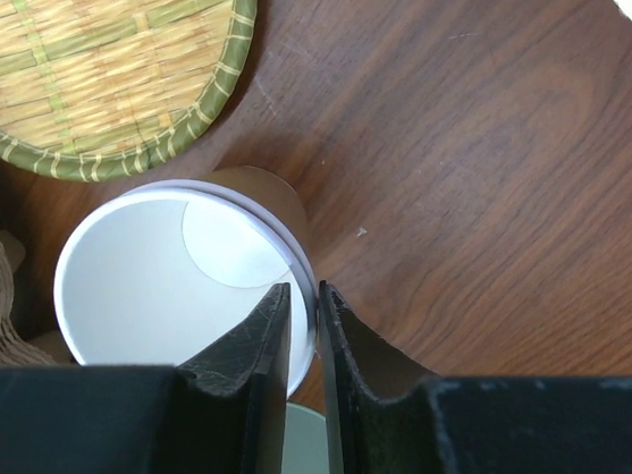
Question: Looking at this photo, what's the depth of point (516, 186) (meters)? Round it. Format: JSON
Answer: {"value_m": 0.23}

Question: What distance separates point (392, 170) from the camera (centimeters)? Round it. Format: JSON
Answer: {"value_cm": 23}

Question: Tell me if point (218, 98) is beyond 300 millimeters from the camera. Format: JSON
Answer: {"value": false}

